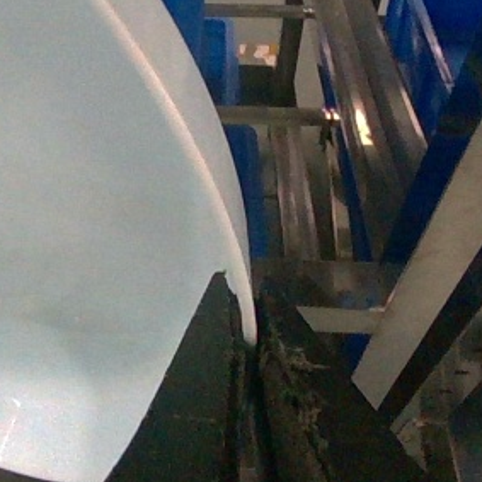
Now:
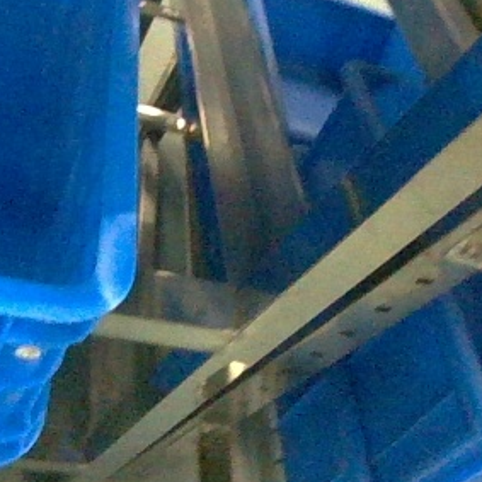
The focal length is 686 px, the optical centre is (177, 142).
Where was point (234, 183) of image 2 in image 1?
[373, 162]
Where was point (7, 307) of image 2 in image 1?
hidden
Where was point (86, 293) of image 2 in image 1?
hidden
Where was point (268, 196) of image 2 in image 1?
[408, 168]
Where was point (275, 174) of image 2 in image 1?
[413, 144]
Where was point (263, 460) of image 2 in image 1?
out of view
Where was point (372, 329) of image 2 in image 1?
out of view
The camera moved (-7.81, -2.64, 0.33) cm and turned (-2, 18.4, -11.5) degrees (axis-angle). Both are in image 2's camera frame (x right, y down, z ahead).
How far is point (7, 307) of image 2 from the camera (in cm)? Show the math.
Same point in image 1: hidden, so can't triangulate
Depth: about 23.6 cm
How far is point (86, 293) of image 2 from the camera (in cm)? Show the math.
Same point in image 1: hidden, so can't triangulate
Depth: about 24.9 cm
